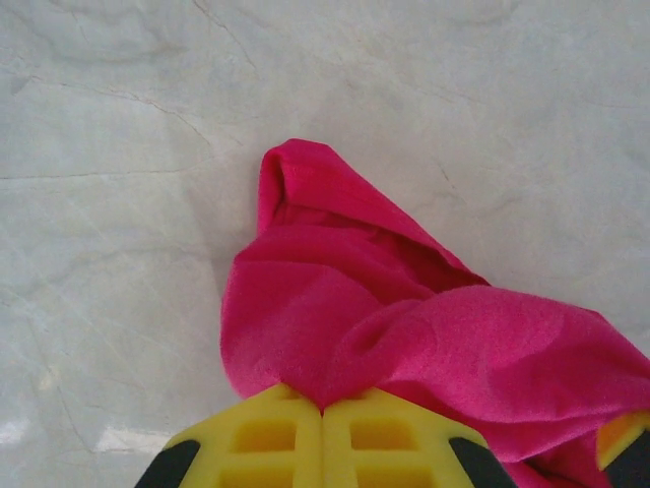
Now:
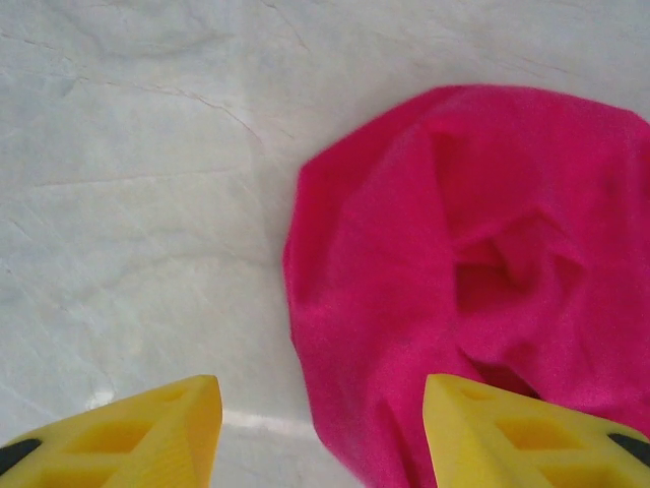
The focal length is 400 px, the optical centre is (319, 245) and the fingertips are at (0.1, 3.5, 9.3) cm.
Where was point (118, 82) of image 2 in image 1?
[72, 84]
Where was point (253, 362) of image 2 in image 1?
[201, 354]
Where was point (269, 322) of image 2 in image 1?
[216, 316]
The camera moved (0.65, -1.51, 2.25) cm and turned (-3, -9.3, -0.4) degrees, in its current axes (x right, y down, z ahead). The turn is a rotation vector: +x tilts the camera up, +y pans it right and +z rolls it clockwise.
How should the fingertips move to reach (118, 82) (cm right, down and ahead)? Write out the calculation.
Match in image 1: (72, 84)
Lens distortion: small
Without the rotation = (72, 84) rotated by (3, 9.3, 0.4) degrees = (151, 72)
Disparity in x = 151 − 118 = 33 px
Pixels from centre = 151 − 319 = -168 px
Depth = (focal length × move right − pixels from centre × move ahead) ÷ disparity = (400 × 0.65 − (-168) × 2.25) ÷ 33 = (260 − (-378)) ÷ 33 = 638 ÷ 33 = 19.3 cm
Right of the camera = (x − centre x) × depth ÷ focal length = (118 − 319) × 19.3 ÷ 400 = -9.7 cm
Down from the camera = (y − centre y) × depth ÷ focal length = (82 − 245) × 19.3 ÷ 400 = -7.9 cm
Offset = (right, down, depth) − fingertips = (-9.7, -7.9, 19.3) − (0.1, 3.5, 9.3) = (-9.8, -11.4, 10.0) cm
Would closing now pinch that exact spot? no
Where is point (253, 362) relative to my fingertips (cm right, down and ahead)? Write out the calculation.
Match in image 1: (201, 354)
Lens distortion: small
Without the rotation = (201, 354) rotated by (3, 9.3, 0.4) degrees = (269, 328)
Disparity in y = 328 − 362 = -34 px
Pixels from centre = 328 − 245 = 83 px
Depth = (focal length × move down − pixels from centre × move ahead) ÷ disparity = (400 × (-1.51) − 83 × 2.25) ÷ (-34) = (-604 − 186.75) ÷ (-34) = -790.75 ÷ (-34) = 23.3 cm
Right of the camera = (x − centre x) × depth ÷ focal length = (253 − 319) × 23.3 ÷ 400 = -3.8 cm
Down from the camera = (y − centre y) × depth ÷ focal length = (362 − 245) × 23.3 ÷ 400 = 6.8 cm
Offset = (right, down, depth) − fingertips = (-3.8, 6.8, 23.3) − (0.1, 3.5, 9.3) = (-3.9, 3.3, 14.0) cm
Would closing now pinch that exact spot? no
